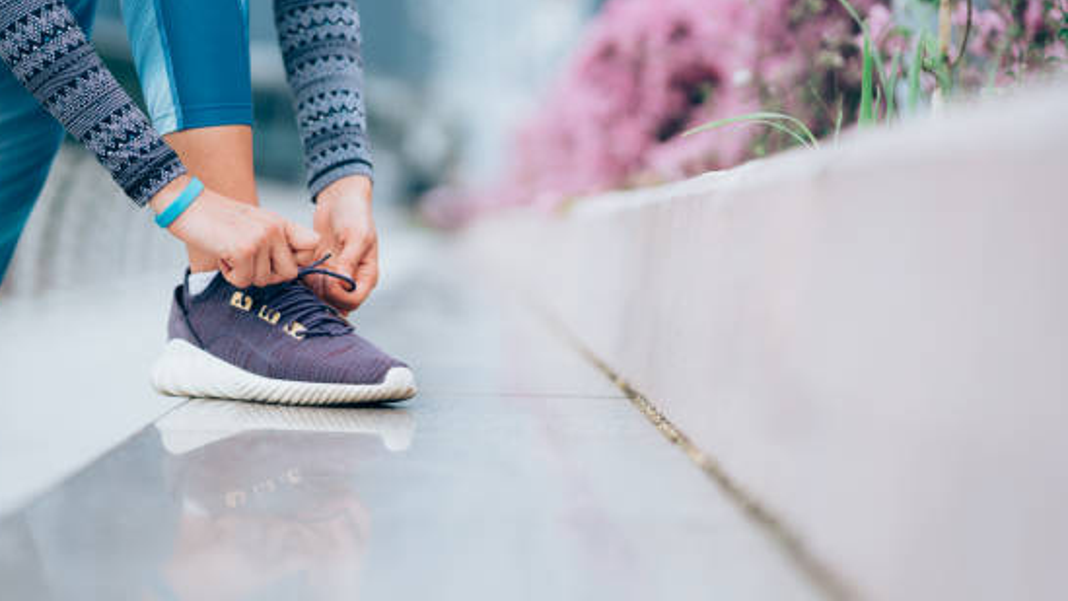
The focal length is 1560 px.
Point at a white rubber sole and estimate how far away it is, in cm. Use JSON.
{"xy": [263, 389], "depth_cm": 147.0}
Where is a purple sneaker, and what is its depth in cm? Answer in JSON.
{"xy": [273, 349], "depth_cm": 145.9}
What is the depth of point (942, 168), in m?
0.949
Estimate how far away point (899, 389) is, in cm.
97.5
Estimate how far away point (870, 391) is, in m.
1.004
